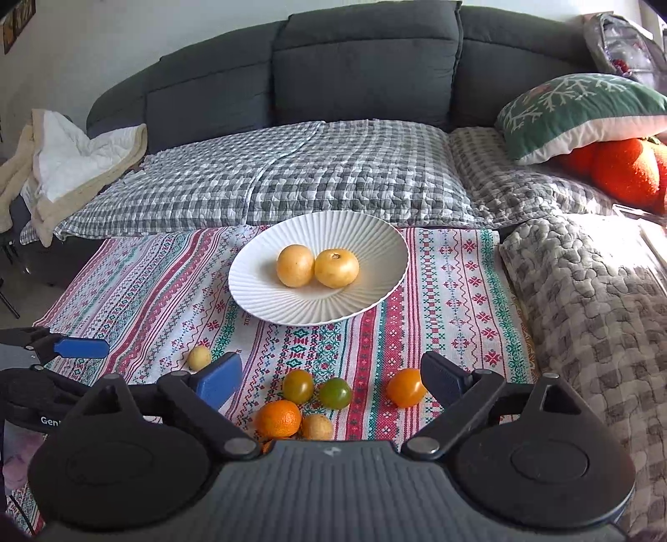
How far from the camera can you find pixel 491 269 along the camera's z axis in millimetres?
352

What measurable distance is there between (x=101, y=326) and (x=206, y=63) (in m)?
1.025

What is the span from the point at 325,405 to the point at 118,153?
130.4 cm

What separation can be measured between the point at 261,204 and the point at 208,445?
0.485m

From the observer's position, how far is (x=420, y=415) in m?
0.235

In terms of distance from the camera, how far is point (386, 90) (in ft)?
2.431

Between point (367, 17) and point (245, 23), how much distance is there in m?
0.561

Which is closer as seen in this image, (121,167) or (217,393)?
(217,393)

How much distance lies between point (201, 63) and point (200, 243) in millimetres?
895

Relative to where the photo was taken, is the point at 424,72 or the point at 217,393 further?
the point at 424,72

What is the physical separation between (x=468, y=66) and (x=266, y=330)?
2.830 feet

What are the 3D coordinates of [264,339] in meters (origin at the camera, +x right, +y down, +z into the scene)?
(-0.072, 0.060, 0.327)

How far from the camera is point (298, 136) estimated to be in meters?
0.748

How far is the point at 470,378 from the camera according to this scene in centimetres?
9.2

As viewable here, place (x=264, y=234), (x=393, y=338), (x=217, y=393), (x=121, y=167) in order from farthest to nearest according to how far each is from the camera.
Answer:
(x=121, y=167) → (x=264, y=234) → (x=393, y=338) → (x=217, y=393)

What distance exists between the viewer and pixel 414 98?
2.402 feet

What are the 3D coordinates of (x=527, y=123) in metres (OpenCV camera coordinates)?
(0.326, -0.266, 0.389)

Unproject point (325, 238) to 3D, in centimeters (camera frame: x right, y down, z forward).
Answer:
(-0.7, -6.1, 42.1)

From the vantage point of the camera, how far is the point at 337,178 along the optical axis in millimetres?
487

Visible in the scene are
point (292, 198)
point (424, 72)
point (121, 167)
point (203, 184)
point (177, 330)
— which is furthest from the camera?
point (121, 167)

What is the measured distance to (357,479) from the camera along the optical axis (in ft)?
0.155

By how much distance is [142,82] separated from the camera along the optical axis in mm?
961
